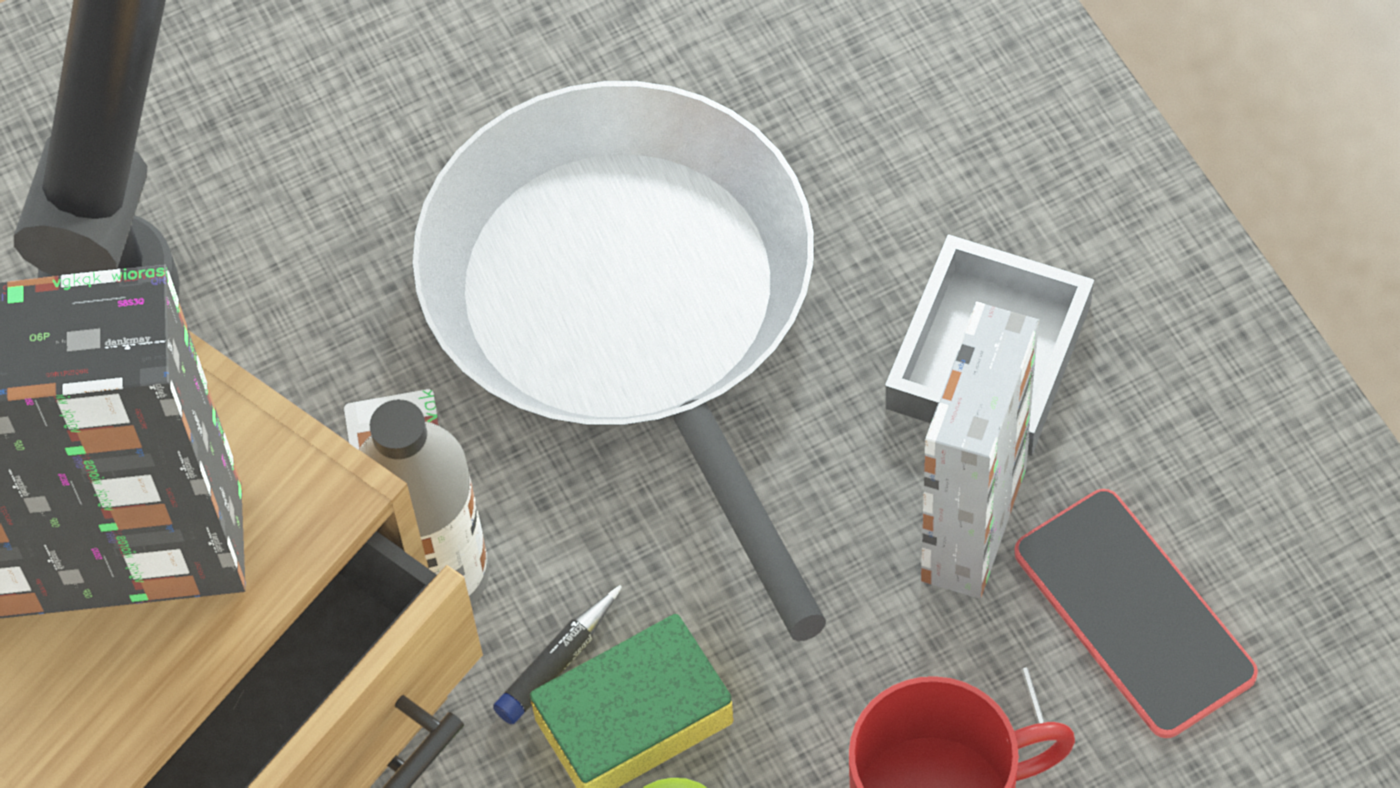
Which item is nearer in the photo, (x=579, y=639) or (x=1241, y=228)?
(x=579, y=639)

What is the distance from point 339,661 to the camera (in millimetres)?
1835

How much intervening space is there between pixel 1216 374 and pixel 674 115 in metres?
0.367

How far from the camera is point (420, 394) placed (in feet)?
6.753

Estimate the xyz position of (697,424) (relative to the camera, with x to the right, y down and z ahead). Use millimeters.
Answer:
(-1, 18, 1988)

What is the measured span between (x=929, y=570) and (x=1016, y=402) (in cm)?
14.4

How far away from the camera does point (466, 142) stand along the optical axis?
2.091m

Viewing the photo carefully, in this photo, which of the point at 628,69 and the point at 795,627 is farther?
the point at 628,69

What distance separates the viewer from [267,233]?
2119 mm

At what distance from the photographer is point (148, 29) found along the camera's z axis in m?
1.800

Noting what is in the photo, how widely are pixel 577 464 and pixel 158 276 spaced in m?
0.503

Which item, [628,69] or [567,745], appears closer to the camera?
[567,745]

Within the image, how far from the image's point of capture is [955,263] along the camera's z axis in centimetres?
207.4

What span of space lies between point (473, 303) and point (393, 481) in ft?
1.108

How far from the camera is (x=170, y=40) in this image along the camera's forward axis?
219.2 cm

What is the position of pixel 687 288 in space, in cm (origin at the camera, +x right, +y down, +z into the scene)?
(-0.8, -6.4, 208.2)

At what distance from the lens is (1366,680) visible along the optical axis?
1944 mm

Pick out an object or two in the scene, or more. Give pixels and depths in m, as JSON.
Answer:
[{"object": "marker", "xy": [552, 660], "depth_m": 1.953}, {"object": "phone", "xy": [1135, 613], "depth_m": 1.961}]
